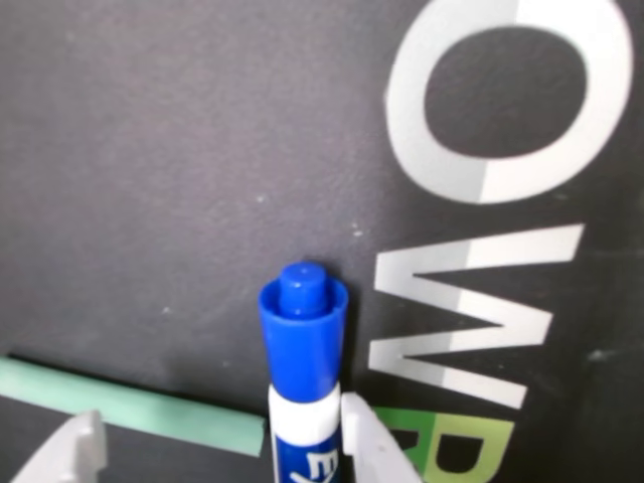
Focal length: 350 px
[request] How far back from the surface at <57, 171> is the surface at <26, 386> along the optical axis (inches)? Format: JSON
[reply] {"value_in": 0.8}
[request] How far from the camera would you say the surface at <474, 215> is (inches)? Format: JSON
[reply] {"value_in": 2.8}
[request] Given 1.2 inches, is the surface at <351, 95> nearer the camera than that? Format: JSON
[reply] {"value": false}
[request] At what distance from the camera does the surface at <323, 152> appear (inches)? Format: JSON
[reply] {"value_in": 2.7}
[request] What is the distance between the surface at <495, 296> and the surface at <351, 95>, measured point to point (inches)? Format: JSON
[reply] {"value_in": 2.1}
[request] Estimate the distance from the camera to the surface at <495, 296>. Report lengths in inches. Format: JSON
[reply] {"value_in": 3.0}
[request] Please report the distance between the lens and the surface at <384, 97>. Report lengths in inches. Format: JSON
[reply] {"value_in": 2.5}
